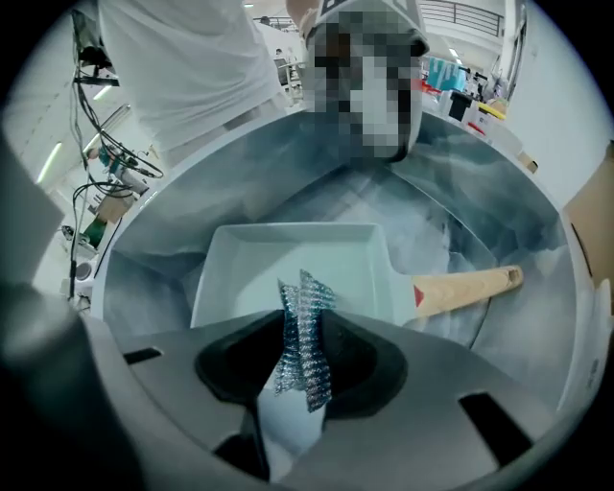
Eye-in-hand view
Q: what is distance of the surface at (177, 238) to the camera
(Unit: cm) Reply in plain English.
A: The surface at (177, 238) has a depth from the camera of 14.5 cm.
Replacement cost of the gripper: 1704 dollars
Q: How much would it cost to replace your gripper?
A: Replacing the gripper would cost 1704 dollars.
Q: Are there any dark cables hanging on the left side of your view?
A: Yes, dark cables are hanging on the left.
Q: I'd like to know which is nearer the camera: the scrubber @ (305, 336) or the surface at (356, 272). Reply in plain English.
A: Comparing the scrubber @ (305, 336) with the surface at (356, 272), the nearer to the camera is the scrubber @ (305, 336).
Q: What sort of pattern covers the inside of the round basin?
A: Cloudy, marble-like grey-blue swirls
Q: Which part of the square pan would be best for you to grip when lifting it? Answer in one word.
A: Handle
